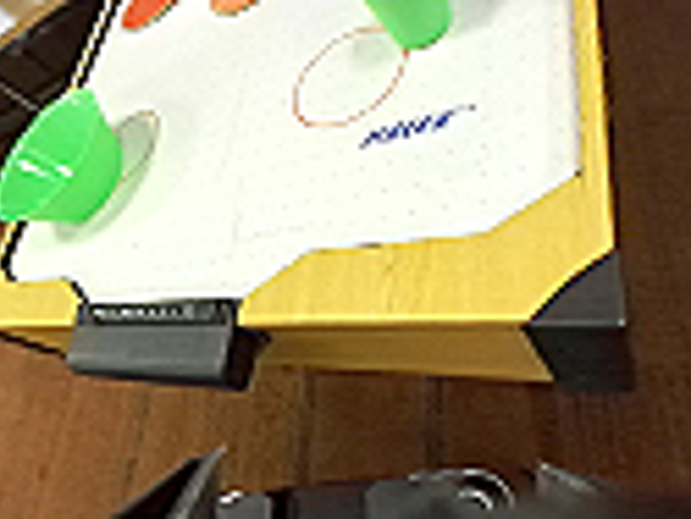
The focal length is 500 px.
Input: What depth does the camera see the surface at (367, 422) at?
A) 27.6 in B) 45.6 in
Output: B) 45.6 in
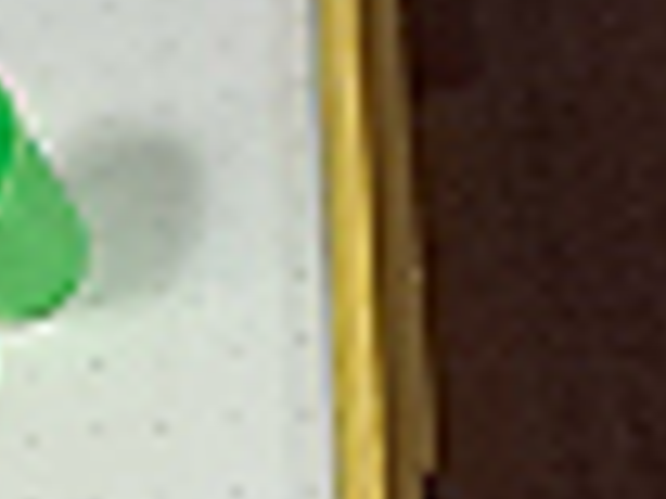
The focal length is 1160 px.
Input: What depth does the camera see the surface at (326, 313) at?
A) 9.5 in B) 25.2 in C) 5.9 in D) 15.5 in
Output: D) 15.5 in
